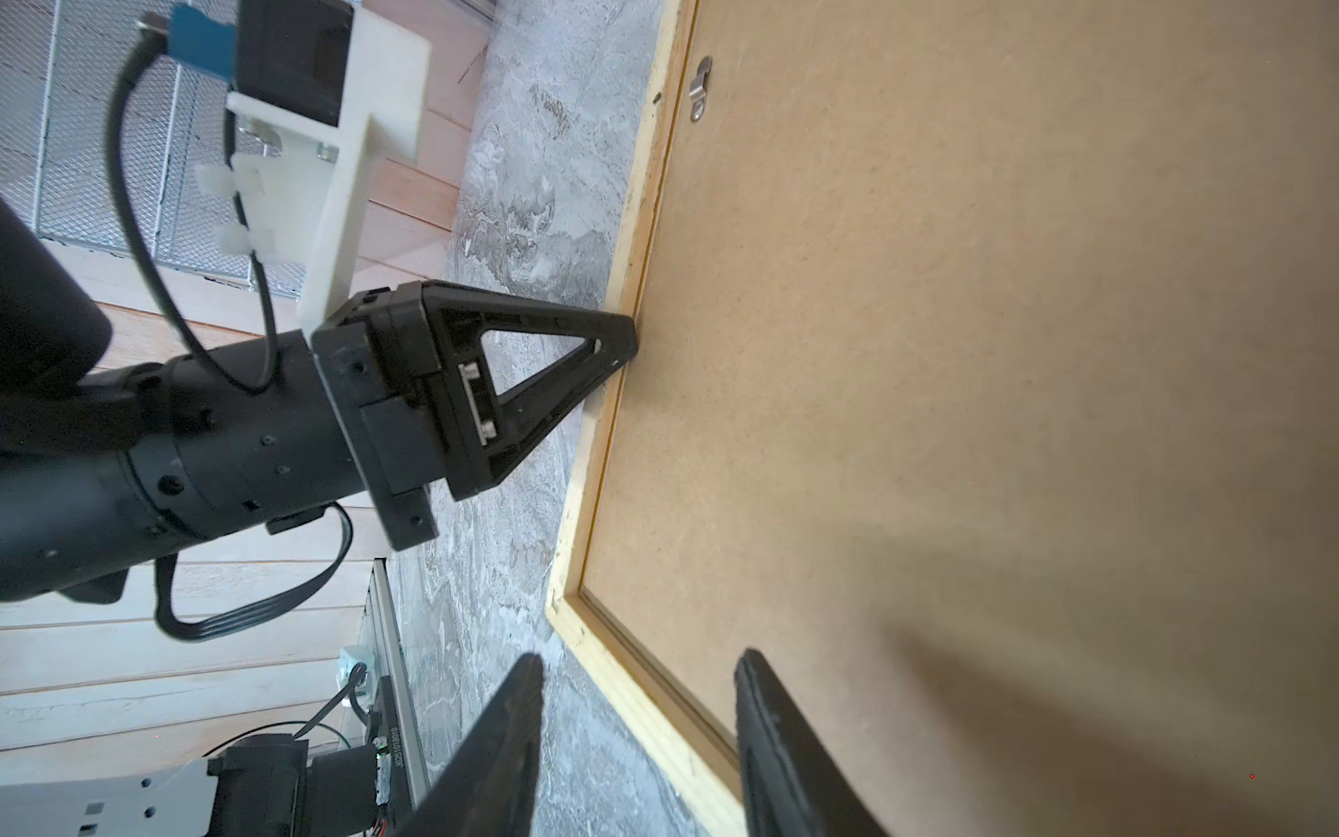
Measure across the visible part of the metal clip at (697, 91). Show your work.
Actual size ~ 2.5 cm
Opposite edges: (692, 121), (703, 58)
Size in pixels = sqrt((703 - 692)**2 + (121 - 58)**2) = 64 px
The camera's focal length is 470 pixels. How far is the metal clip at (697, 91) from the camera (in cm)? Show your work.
Depth = focal length * actual size / size in pixels = 470 * 2.5 / 64 = 18.4 cm
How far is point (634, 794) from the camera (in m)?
0.175
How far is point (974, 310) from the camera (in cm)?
9.7
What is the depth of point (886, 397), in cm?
11.0
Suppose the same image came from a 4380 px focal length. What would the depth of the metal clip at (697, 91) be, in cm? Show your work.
Depth = focal length * actual size / size in pixels = 4380 * 2.5 / 64 = 171.1 cm
